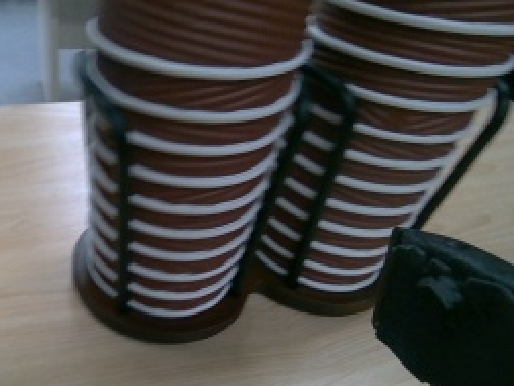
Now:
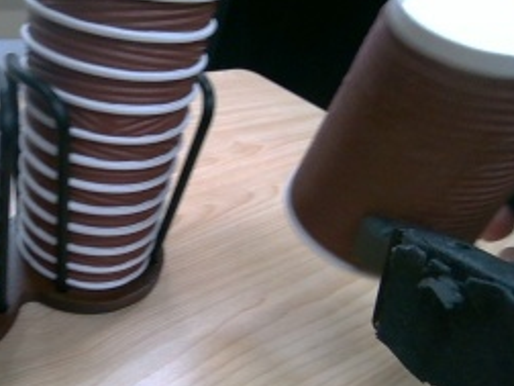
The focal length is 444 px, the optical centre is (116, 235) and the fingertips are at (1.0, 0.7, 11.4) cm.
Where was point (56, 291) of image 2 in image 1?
[285, 286]
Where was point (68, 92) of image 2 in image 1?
[361, 87]
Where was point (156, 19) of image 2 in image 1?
[489, 10]
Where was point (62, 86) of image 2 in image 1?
[356, 81]
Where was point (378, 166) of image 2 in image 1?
out of view
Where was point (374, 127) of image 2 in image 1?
out of view
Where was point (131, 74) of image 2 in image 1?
[437, 68]
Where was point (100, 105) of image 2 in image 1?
[393, 99]
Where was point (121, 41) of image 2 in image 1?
[438, 34]
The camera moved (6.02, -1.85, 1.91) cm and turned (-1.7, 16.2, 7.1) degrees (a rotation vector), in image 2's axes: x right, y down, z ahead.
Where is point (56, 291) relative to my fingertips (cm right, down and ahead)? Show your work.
In image 1: (285, 286)
Lens distortion: small
Without the rotation = (285, 286) rotated by (1.7, -16.2, -7.1) degrees = (156, 257)
Disparity in x = 156 − 56 = 100 px
Pixels from centre = 156 − 116 = 40 px
Depth = (focal length × move right − pixels from centre × move ahead) ÷ disparity = (444 × 6.02 − 40 × 1.91) ÷ 100 = (2672.88 − 76.4) ÷ 100 = 2596.48 ÷ 100 = 26.0 cm
Right of the camera = (x − centre x) × depth ÷ focal length = (56 − 116) × 26.0 ÷ 444 = -3.5 cm
Down from the camera = (y − centre y) × depth ÷ focal length = (291 − 235) × 26.0 ÷ 444 = 3.3 cm
From the fingertips = (right, down, depth) − fingertips = (-3.5, 3.3, 26.0) − (1.0, 0.7, 11.4) = (-4.5, 2.6, 14.6) cm
Between the fingers? no
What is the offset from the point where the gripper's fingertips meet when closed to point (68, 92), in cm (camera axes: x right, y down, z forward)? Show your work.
In image 1: (361, 87)
Lens distortion: small
Without the rotation = (361, 87) rotated by (1.7, -16.2, -7.1) degrees = (200, 68)
Disparity in x = 200 − 68 = 132 px
Pixels from centre = 200 − 116 = 84 px
Depth = (focal length × move right − pixels from centre × move ahead) ÷ disparity = (444 × 6.02 − 84 × 1.91) ÷ 132 = (2672.88 − 160.44) ÷ 132 = 2512.44 ÷ 132 = 19.0 cm
Right of the camera = (x − centre x) × depth ÷ focal length = (68 − 116) × 19.0 ÷ 444 = -2.1 cm
Down from the camera = (y − centre y) × depth ÷ focal length = (92 − 235) × 19.0 ÷ 444 = -6.1 cm
From the fingertips = (right, down, depth) − fingertips = (-2.1, -6.1, 19.0) − (1.0, 0.7, 11.4) = (-3.1, -6.8, 7.6) cm
Between the fingers? no
